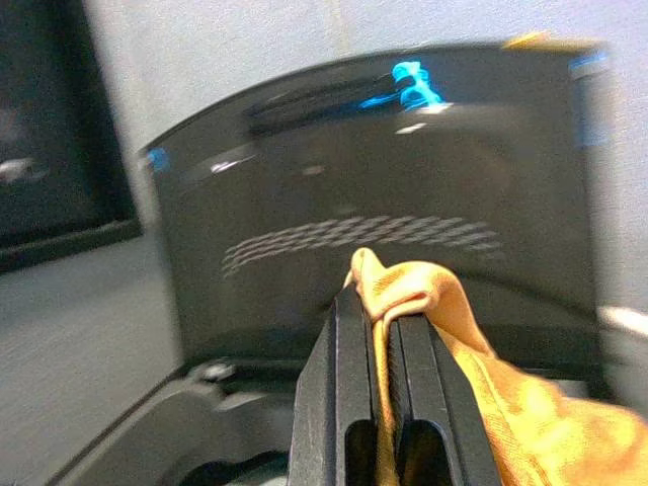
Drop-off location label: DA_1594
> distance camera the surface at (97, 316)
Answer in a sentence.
The camera sees the surface at (97, 316) at a depth of 55.0 cm.
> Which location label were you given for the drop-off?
DA_1594
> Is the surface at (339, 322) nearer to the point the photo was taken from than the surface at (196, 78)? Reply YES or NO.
YES
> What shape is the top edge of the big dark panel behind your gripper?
Gently curved
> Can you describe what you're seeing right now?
My dark gripper is pinching an orange cloth in front of a large, glossy dark panel that looks like a raised lid, with a pale wall behind it.
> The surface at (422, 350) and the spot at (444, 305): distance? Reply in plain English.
Straight-line distance, the surface at (422, 350) to the spot at (444, 305): 1.7 cm.
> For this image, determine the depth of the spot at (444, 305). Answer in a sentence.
Along the camera's viewing axis, the spot at (444, 305) is 9.1 cm out.
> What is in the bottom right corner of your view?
It is a piece of orange cloth.
